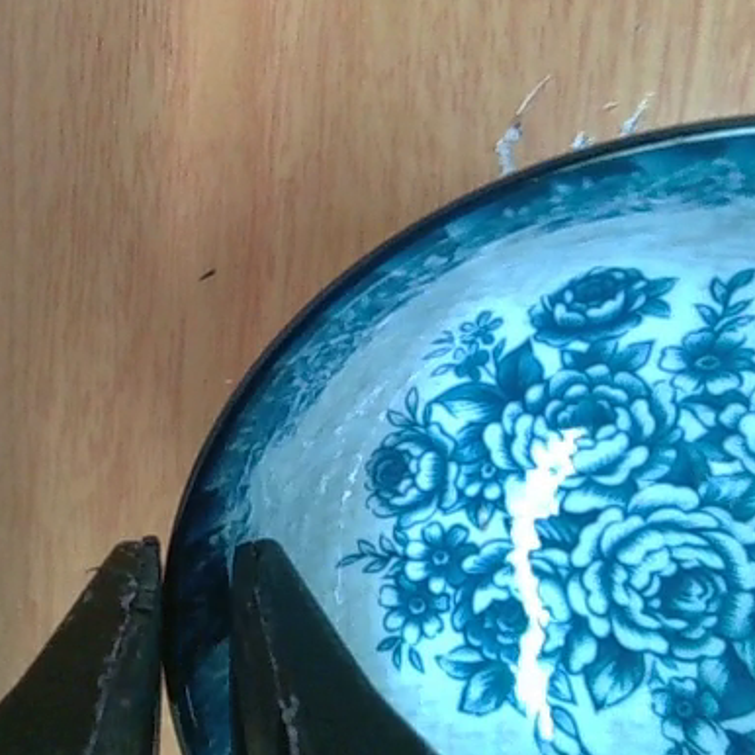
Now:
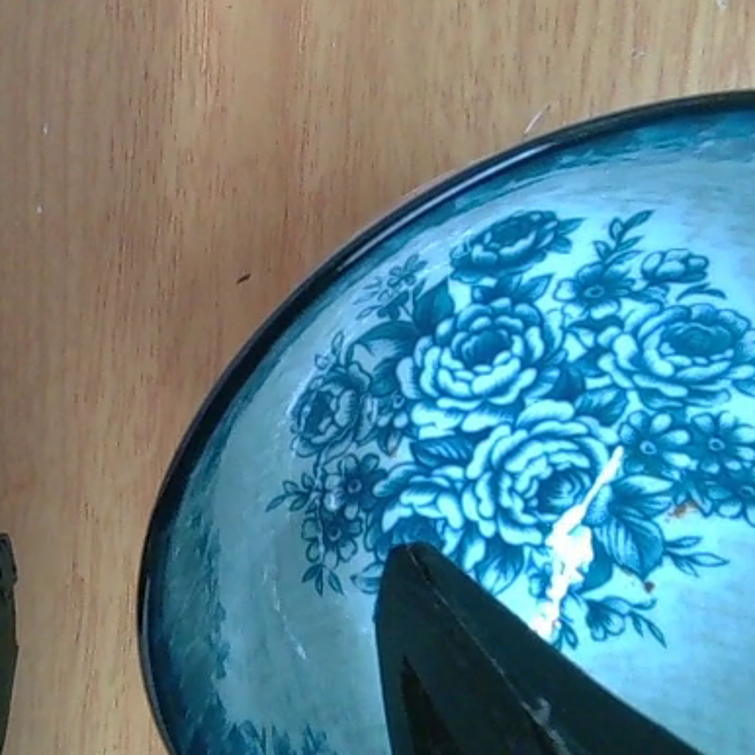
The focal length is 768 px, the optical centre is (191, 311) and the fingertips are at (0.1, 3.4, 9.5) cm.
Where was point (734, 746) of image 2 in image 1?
out of view
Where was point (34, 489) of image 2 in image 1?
out of view
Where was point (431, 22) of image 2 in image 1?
out of view
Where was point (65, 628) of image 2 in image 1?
[15, 656]
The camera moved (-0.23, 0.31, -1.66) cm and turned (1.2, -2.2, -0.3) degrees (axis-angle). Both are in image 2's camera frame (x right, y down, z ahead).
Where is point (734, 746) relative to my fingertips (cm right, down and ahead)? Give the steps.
In image 1: out of view, so can't triangulate
Depth by eye: about 12.1 cm
Right of the camera = (x - centre x) * depth / focal length = (734 - 191) * 12.1 / 768 = 8.6 cm
Down from the camera = (y - centre y) * depth / focal length = (746 - 311) * 12.1 / 768 = 6.9 cm
From the fingertips = (right, down, depth) - fingertips = (8.6, 6.9, 12.1) - (0.1, 3.4, 9.5) = (8.5, 3.5, 2.6) cm
Between the fingers? no
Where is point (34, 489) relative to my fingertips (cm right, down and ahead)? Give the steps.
In image 1: out of view, so can't triangulate
Depth by eye: about 19.3 cm
Right of the camera = (x - centre x) * depth / focal length = (34 - 191) * 19.3 / 768 = -3.9 cm
Down from the camera = (y - centre y) * depth / focal length = (489 - 311) * 19.3 / 768 = 4.5 cm
From the fingertips = (right, down, depth) - fingertips = (-3.9, 4.5, 19.3) - (0.1, 3.4, 9.5) = (-4.0, 1.1, 9.8) cm
Between the fingers? no
